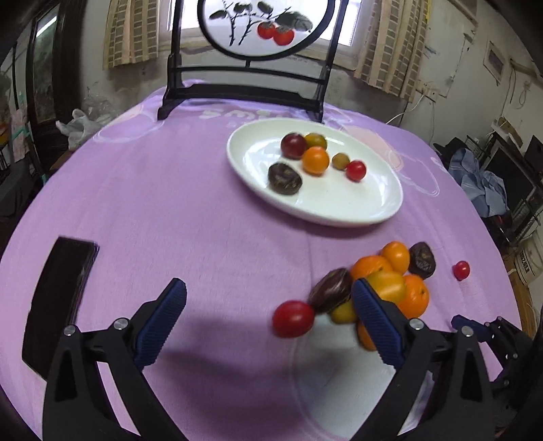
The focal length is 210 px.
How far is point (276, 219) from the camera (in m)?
0.224
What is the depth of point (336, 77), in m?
0.840
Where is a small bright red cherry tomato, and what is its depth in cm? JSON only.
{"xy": [356, 170], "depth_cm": 27.3}
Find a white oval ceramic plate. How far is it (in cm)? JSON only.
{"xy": [369, 207], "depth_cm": 25.6}
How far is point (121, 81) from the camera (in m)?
0.773
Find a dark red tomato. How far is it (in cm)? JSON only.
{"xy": [293, 145], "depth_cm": 28.1}
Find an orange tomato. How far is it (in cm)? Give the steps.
Location: (315, 161)
Opposite edges: (303, 154), (328, 167)
Apparent size = sqrt((328 - 303)^2 + (167 - 154)^2) = 28 px
Physical size ≈ 3.8 cm
Depth = focal length * physical size / apparent size = 210 * 3.8 / 28 = 28.5 cm
